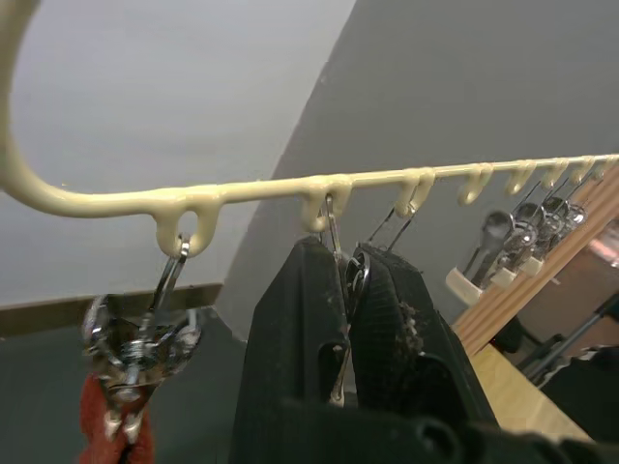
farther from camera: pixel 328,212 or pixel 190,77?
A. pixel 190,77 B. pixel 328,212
A

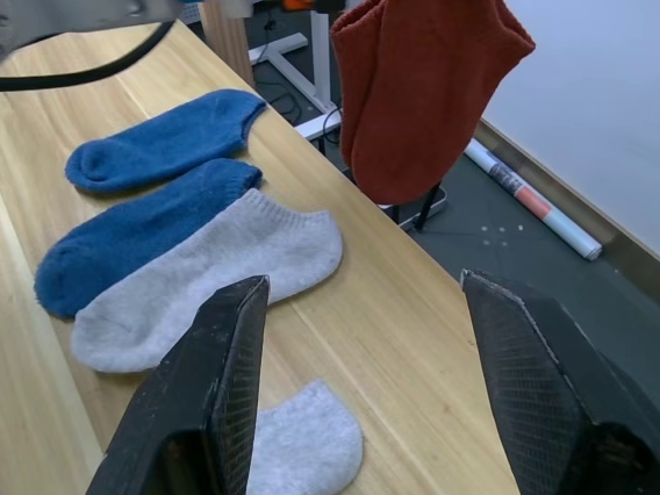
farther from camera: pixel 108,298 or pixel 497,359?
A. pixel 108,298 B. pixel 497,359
A

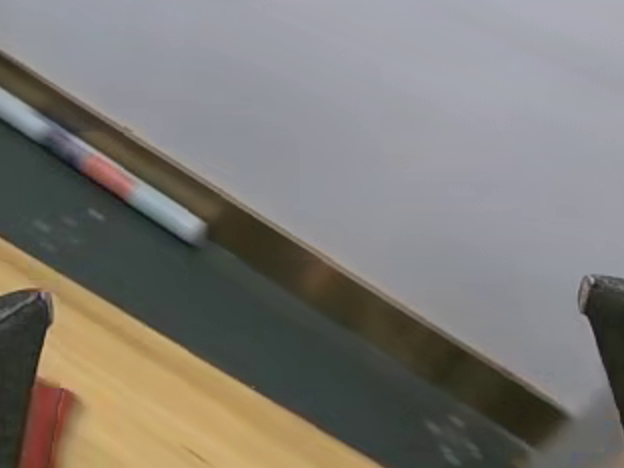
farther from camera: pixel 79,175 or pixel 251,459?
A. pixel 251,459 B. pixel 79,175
B

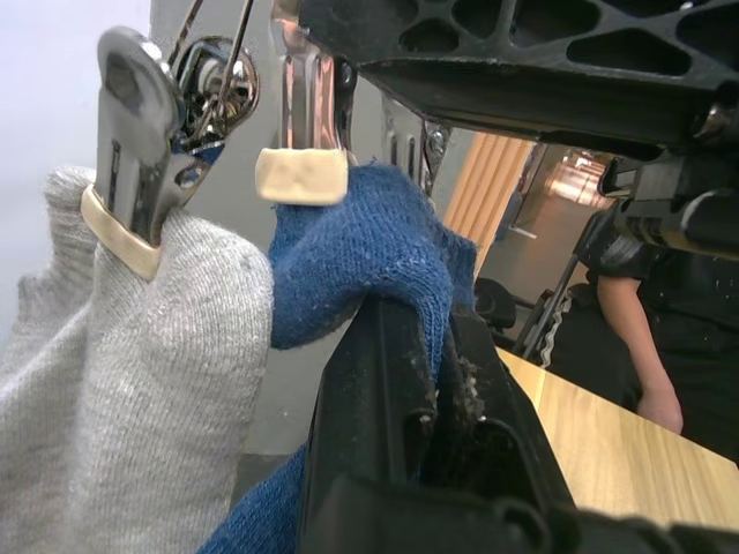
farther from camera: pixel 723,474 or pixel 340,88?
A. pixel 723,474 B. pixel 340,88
A

